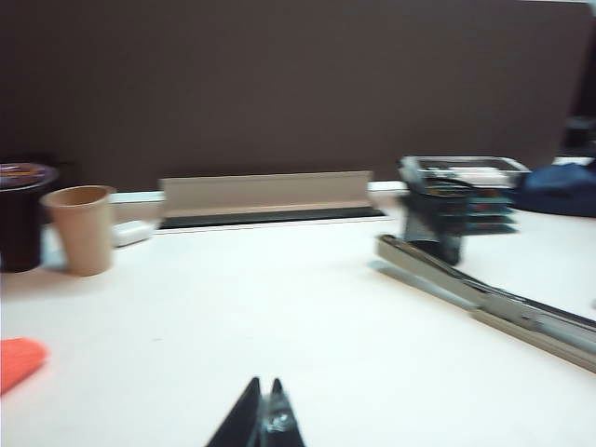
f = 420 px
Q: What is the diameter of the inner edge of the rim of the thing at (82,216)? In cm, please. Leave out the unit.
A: 6.7
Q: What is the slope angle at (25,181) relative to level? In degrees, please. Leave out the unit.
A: 10
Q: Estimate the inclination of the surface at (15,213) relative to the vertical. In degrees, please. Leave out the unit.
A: 16
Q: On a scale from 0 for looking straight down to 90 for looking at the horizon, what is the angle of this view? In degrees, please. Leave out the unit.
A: 68
